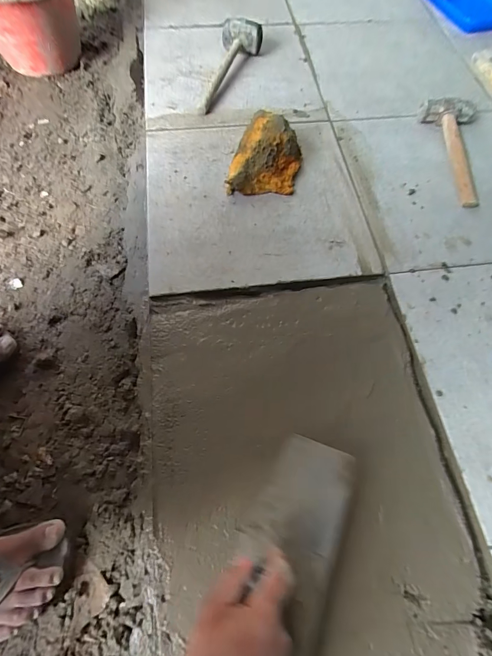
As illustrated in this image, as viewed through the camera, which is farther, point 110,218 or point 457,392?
point 110,218

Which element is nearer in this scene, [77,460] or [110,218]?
[77,460]

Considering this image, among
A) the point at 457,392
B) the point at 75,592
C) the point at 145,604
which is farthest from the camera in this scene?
the point at 457,392

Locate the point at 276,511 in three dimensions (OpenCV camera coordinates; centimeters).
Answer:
(3.7, 22.4, 40.4)

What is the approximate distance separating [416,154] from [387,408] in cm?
54.6

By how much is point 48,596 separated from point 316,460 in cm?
36.3

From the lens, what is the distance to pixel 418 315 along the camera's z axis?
1.774ft

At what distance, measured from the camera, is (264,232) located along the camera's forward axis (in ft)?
1.95

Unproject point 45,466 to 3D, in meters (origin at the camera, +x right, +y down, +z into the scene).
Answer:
(-0.287, 0.198, 0.474)

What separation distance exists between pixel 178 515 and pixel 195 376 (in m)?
0.18

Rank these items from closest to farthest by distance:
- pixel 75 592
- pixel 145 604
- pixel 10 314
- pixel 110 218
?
pixel 145 604 → pixel 75 592 → pixel 10 314 → pixel 110 218

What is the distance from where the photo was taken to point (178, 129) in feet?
2.31

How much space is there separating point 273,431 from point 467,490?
0.27 meters

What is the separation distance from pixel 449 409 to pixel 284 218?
410mm

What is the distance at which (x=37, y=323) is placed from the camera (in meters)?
0.58

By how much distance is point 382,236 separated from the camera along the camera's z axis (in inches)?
23.72

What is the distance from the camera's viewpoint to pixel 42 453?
0.48 meters

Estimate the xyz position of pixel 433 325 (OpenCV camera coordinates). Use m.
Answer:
(0.303, -0.005, 0.535)

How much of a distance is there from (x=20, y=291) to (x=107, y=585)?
0.48m

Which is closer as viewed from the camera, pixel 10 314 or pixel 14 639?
pixel 14 639

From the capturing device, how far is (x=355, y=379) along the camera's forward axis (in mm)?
500

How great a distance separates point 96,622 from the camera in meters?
0.42

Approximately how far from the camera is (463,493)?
1.442ft
